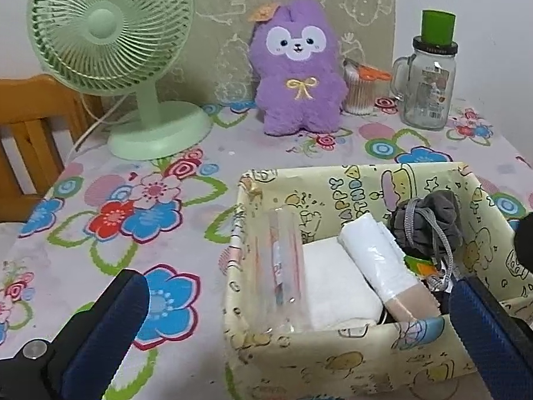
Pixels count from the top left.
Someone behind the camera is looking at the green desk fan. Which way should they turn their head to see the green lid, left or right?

Right.

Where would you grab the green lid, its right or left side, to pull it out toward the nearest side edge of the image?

Right.

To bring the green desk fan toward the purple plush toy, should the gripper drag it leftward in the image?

No.

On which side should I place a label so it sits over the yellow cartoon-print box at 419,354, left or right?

Right.

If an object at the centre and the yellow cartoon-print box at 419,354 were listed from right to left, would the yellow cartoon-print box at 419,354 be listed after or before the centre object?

Before.

